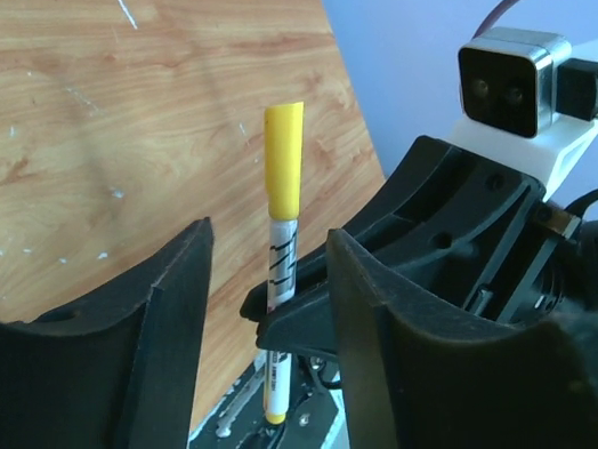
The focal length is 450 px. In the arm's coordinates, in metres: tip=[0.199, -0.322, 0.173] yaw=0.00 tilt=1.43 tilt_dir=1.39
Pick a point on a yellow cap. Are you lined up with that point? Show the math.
Yellow cap: pixel (283, 118)
Where the gripper would land if lowered straight down: (34, 291)
Offset right in the image ≈ -0.017 m (as if seen from straight overhead; perspective puts the point's pixel right of the landing spot)
Offset up in the image ≈ 0.030 m
Image right, in the arm's axes = (cos(yaw), sin(yaw)) = (cos(0.00), sin(0.00)) = (1.000, 0.000)
Image up, in the arm's axes = (-sin(yaw), cos(yaw)) = (0.000, 1.000)
Move = offset right × image right + offset up × image up = -0.017 × (1.000, 0.000) + 0.030 × (0.000, 1.000) = (-0.017, 0.030) m
Target = tip + move = (0.199, -0.322) + (-0.017, 0.030) = (0.182, -0.292) m
Distance to move = √((-0.017)² + 0.030²) = 0.034 m
Lined up (within 0.02 m)? 0.034 ≥ 0.02, so no
